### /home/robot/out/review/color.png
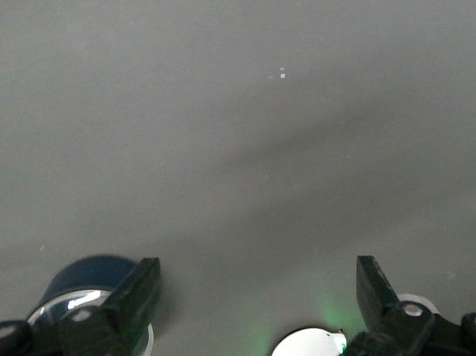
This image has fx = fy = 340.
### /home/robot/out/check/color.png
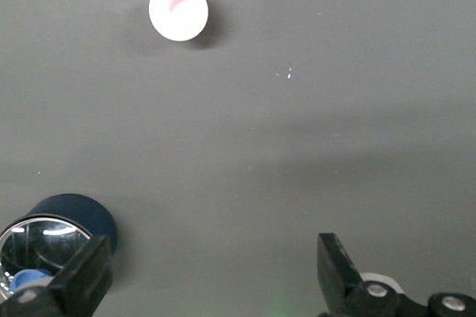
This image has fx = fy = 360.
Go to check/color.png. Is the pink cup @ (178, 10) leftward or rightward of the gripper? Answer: Left
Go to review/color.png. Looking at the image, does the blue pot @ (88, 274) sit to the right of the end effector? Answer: No
